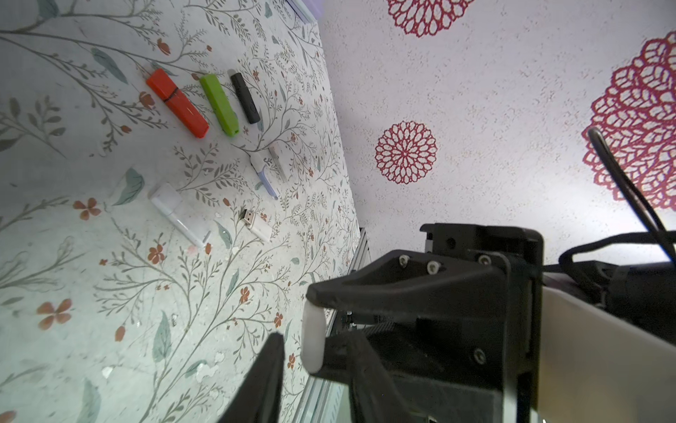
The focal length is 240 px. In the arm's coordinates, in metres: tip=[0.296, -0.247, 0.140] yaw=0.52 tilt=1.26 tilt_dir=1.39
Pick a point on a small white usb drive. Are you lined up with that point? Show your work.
Small white usb drive: pixel (313, 340)
Spot straight below the gripper: (306, 342)
Gap right in the image ≈ 0.001 m
Gap up in the image ≈ 0.000 m
Image right, in the arm's axes = (cos(yaw), sin(yaw)) = (cos(0.52), sin(0.52)) = (0.868, 0.497)
Image up, in the arm's axes = (-sin(yaw), cos(yaw)) = (-0.497, 0.868)
Move = gap right · image right + gap up · image up = 0.001 · (0.868, 0.497) + 0.000 · (-0.497, 0.868) = (0.001, 0.000) m
New position = tip + move = (0.296, -0.247) + (0.001, 0.000) = (0.297, -0.247) m
Length of the move = √(0.001² + 0.000²) = 0.001 m
Lined up (within 0.02 m)? 0.001 < 0.02, so yes
